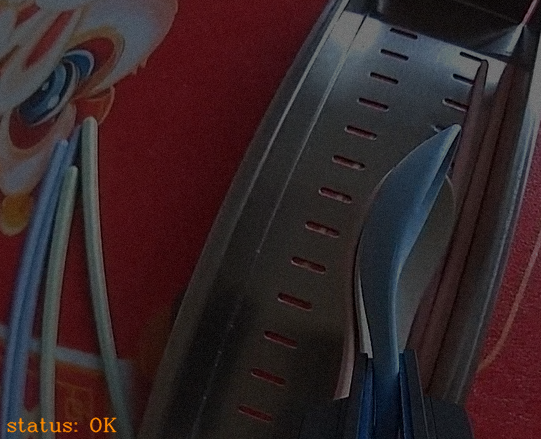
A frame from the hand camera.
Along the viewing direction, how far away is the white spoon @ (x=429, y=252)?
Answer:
about 0.121 m
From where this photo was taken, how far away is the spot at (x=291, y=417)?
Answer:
about 0.166 m
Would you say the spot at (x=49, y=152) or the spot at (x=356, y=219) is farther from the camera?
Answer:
the spot at (x=49, y=152)
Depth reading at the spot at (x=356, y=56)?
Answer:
about 0.210 m
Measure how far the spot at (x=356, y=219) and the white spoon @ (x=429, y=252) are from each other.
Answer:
about 0.066 m
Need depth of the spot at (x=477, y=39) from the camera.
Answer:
about 0.207 m
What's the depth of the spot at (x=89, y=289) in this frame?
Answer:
about 0.195 m
